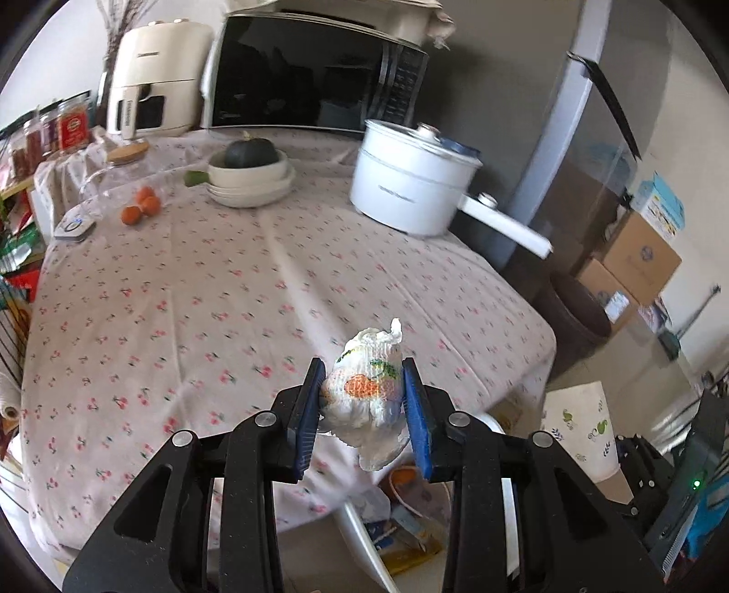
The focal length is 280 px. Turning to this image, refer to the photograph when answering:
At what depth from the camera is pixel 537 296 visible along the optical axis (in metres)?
0.65

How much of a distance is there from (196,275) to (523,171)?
65.5cm

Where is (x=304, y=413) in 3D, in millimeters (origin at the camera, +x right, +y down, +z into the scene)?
(-19, 37, 84)

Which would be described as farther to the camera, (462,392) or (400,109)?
(400,109)

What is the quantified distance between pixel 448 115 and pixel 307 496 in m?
0.88

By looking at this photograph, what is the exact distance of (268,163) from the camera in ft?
1.44

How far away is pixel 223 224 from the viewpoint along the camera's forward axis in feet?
1.31

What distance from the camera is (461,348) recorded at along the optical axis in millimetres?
324

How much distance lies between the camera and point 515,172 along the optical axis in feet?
1.73

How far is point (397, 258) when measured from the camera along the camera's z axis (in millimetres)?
442

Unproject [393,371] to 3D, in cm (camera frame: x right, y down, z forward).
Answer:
(1.2, 3.0, 11.3)

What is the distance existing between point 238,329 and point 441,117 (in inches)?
30.61

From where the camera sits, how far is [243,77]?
1.205ft

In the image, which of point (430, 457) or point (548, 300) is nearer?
point (430, 457)

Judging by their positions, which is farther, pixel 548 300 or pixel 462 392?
pixel 548 300

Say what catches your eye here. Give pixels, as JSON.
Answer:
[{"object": "white trash bin", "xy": [364, 542]}]

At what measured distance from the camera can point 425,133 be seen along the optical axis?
1.492 feet

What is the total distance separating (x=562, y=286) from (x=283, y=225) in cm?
76.1
